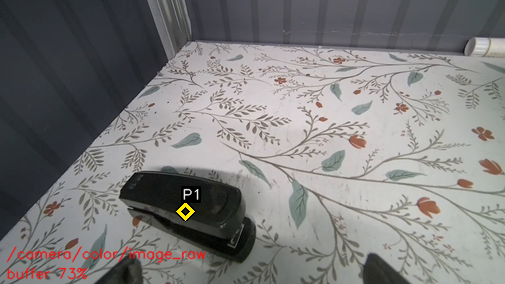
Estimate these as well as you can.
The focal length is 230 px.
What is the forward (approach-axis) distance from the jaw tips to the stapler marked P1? about 4.9 cm
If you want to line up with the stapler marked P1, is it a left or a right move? left
